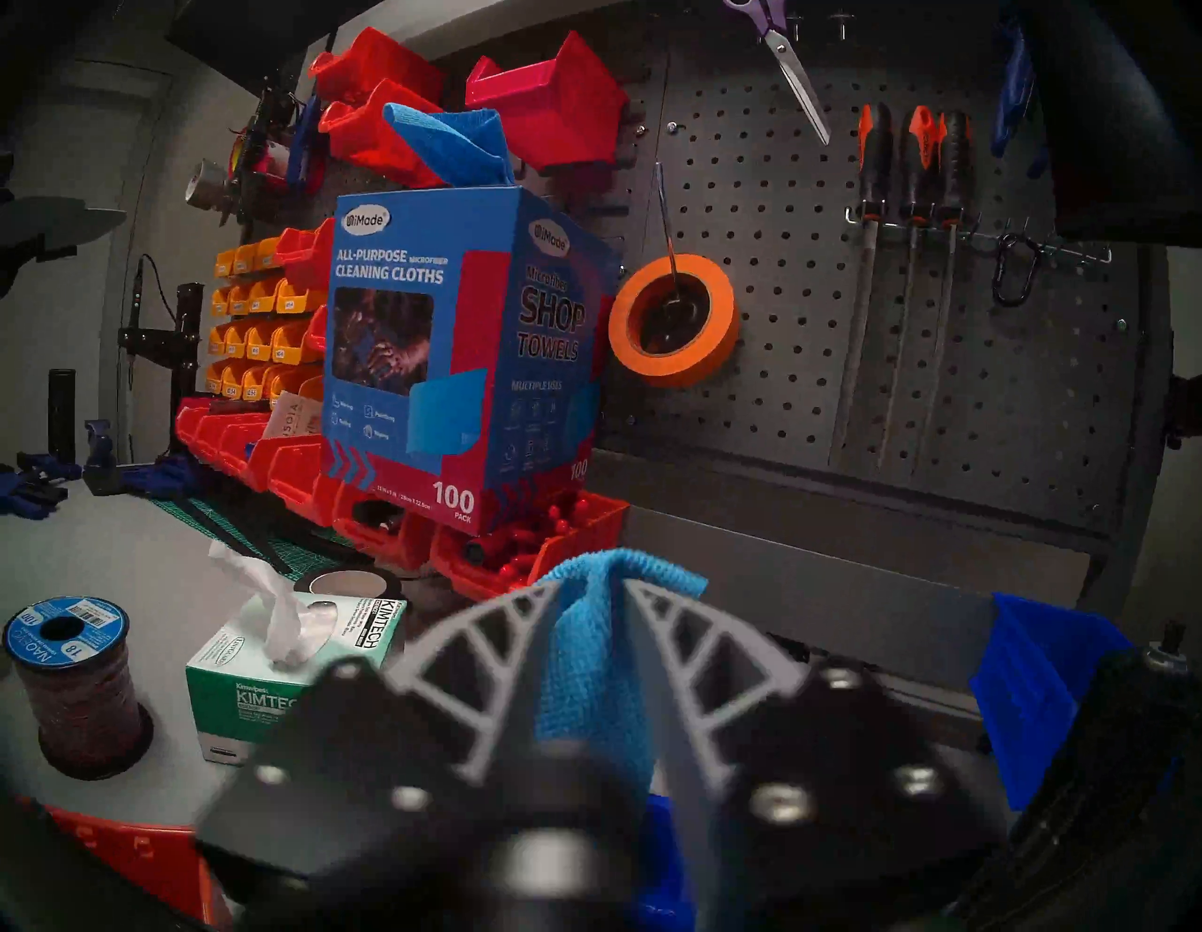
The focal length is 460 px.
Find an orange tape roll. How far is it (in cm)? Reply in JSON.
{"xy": [674, 367], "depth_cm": 38.7}
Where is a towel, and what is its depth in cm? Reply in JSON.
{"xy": [590, 678], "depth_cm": 11.7}
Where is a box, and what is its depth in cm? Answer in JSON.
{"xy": [469, 296], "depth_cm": 29.6}
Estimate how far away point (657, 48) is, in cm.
42.6
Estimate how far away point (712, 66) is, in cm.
40.2
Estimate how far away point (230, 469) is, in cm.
54.9
